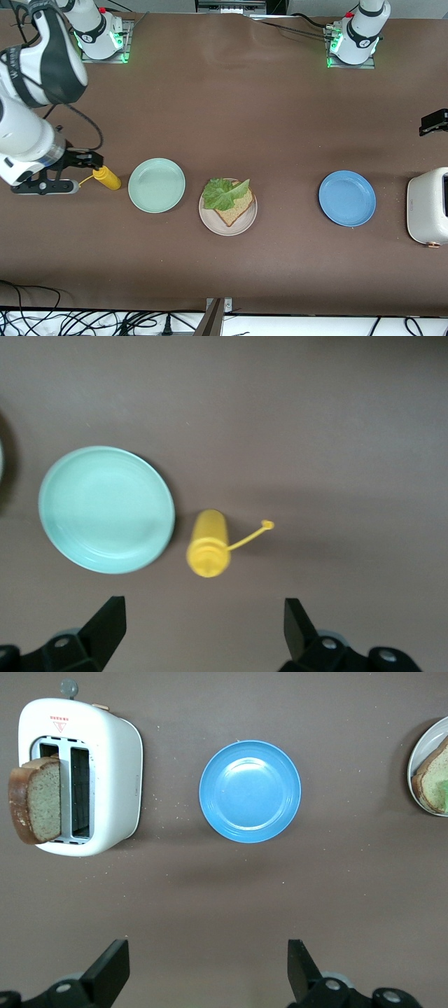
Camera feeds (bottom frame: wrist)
1. How far apart are the fingertips and the toaster at pixel (105, 777)?
31.4 centimeters
